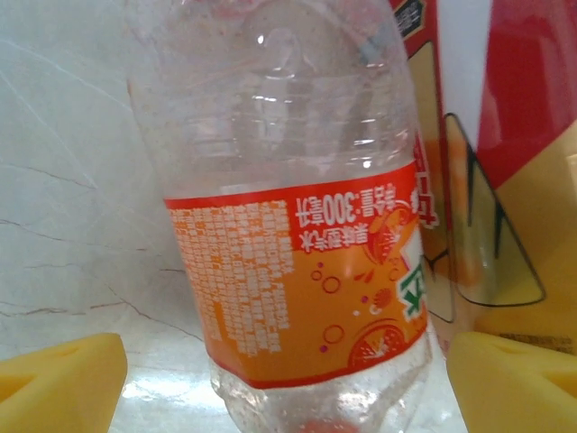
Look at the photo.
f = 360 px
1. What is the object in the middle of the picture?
A clear plastic drink bottle
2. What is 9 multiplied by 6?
9 multiplied by 6 is 54.
3. What is the distance between the camera and the orange-and-red label at <297, 271>, in cm?
Roughly 6.6cm.
4. Estimate how far from the lens the red-and-gold label at <505, 180> is. Report lengths in cm.
Roughly 7.1cm.
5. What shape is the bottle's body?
The bottle's body is roughly cylindrical.
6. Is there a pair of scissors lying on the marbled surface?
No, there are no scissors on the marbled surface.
7. Find out if the surface at <261, 150> is farther than 5cm from the camera
(Y/N)
Y.
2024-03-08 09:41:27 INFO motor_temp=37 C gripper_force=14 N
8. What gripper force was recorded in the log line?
The recorded gripper force was 14 N.
9. Find the distance between the surface at <258, 218> and the camera. Report lengths in cm.
Roughly 6.5cm.
